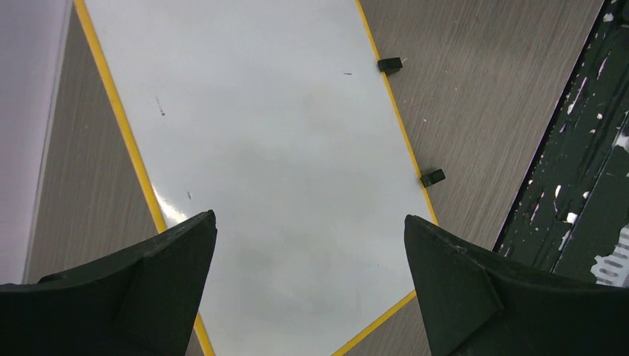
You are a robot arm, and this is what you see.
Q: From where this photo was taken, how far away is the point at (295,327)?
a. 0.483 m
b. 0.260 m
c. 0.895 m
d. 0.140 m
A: b.
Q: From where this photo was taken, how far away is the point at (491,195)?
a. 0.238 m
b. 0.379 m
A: b.
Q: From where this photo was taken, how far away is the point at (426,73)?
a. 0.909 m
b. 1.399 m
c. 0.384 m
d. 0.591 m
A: c.
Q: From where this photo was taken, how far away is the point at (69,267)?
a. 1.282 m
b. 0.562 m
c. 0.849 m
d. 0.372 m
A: b.
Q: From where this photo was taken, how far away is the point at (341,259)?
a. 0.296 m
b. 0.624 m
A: a.
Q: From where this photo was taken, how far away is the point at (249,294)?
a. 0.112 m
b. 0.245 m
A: b.
